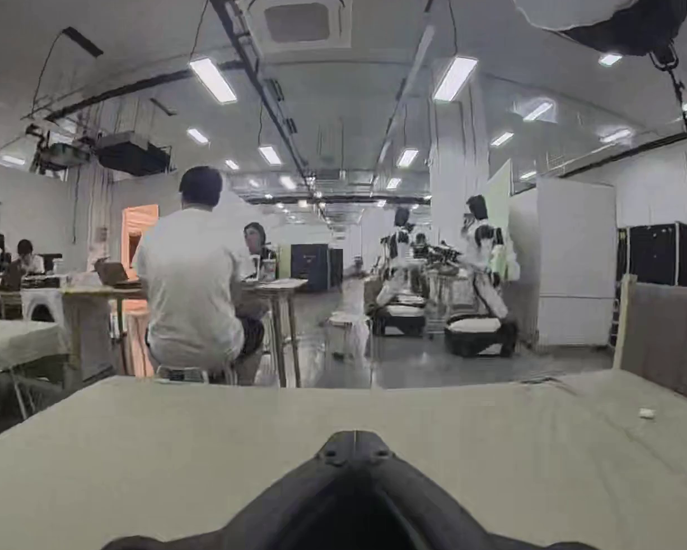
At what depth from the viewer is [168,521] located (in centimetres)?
34.3

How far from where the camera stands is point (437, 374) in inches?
93.56

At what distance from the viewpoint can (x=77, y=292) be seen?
63.83 inches

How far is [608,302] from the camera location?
2.552m

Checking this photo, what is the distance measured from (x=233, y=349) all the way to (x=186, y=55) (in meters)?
5.324

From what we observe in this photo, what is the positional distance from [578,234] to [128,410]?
141.16 inches

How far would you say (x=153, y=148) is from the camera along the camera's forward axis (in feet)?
18.332

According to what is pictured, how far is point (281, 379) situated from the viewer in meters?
1.740

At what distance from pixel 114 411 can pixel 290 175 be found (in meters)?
8.444

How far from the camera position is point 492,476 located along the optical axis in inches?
18.21

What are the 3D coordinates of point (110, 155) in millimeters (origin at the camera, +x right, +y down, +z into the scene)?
(-4615, -2448, 4983)

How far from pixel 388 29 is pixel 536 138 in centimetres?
516.4

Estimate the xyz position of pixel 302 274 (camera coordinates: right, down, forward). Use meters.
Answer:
(-1.032, -0.019, 8.007)

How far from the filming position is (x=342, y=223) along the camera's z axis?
27.679ft

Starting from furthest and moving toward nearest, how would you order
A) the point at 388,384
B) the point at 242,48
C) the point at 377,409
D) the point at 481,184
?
the point at 481,184 > the point at 242,48 > the point at 388,384 > the point at 377,409

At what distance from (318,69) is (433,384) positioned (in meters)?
6.291

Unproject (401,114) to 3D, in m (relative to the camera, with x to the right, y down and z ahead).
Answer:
(1.277, -3.624, 6.559)

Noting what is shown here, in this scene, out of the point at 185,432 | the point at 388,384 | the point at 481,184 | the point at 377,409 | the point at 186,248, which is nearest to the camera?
the point at 185,432

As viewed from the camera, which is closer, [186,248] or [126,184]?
[186,248]

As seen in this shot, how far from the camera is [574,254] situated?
2.625 metres

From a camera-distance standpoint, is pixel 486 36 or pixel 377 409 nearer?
pixel 377 409

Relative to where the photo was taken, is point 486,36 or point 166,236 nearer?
point 166,236

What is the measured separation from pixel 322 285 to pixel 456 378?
5906 millimetres
